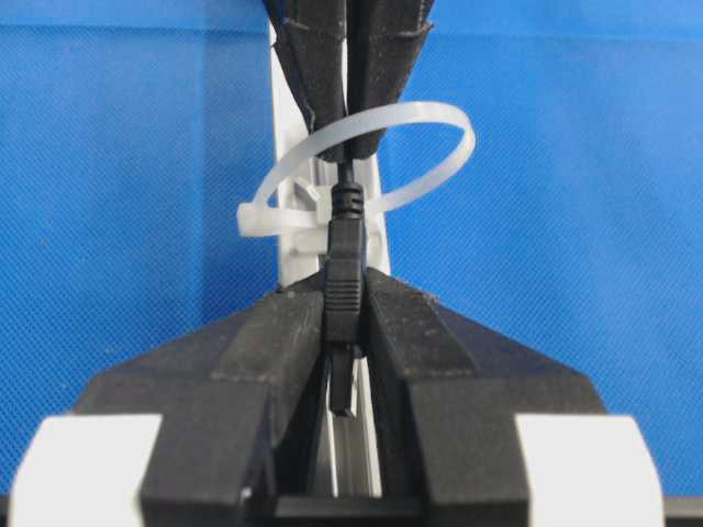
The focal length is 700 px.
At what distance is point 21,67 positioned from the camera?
23.9cm

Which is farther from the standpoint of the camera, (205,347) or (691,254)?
(691,254)

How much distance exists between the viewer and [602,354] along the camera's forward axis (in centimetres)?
20.5

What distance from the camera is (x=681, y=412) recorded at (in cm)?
19.8

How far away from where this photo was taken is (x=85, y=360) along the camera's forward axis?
0.19 meters

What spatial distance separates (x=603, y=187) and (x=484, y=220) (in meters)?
0.04

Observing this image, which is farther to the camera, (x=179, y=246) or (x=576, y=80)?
(x=576, y=80)

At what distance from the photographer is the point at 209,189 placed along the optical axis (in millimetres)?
222

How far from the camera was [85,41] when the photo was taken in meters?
0.25

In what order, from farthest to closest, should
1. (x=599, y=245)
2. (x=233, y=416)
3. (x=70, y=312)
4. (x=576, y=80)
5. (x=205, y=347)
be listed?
1. (x=576, y=80)
2. (x=599, y=245)
3. (x=70, y=312)
4. (x=205, y=347)
5. (x=233, y=416)

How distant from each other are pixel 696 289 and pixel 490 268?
0.07m

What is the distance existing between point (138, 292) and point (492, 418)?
6.04 inches

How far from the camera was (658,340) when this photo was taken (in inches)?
8.19

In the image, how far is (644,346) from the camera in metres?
0.21

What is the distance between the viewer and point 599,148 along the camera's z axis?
0.24 m

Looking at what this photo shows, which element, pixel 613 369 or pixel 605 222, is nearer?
pixel 613 369

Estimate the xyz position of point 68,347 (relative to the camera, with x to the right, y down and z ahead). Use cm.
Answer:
(-7.5, 2.5, 19.5)

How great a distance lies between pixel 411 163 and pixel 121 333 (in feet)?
0.35

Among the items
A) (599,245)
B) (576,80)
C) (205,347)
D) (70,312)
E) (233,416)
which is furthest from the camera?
(576,80)

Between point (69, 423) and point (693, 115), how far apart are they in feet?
0.81

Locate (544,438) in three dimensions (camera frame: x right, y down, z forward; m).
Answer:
(0.020, 0.017, 0.067)

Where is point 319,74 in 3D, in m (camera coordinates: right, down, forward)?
(-0.004, -0.036, 0.136)

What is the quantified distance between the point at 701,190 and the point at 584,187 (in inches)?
1.60
